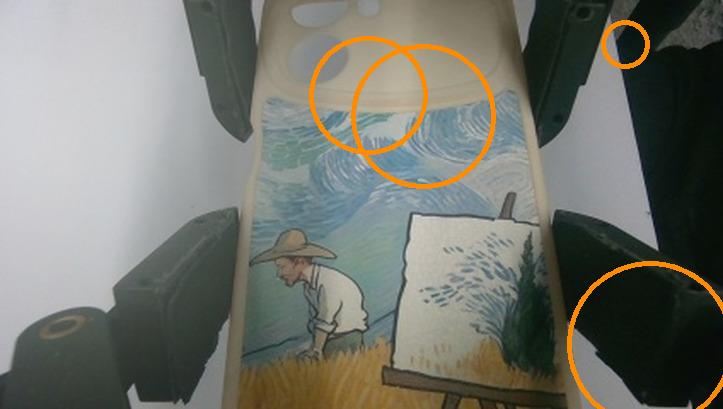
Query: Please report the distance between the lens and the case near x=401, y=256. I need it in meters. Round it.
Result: 0.08
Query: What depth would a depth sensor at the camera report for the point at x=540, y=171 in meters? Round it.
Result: 0.09
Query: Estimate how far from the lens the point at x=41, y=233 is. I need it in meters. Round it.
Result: 0.21
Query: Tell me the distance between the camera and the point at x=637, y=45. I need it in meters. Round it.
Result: 0.44
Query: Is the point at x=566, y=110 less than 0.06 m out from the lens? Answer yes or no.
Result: no
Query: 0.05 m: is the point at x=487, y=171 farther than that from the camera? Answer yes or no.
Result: yes
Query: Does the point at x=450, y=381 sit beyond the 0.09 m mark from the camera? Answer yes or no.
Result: no
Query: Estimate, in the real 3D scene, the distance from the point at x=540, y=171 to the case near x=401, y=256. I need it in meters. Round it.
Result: 0.04
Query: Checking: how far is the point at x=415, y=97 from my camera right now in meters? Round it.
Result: 0.09
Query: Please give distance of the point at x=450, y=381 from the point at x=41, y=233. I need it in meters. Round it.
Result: 0.24
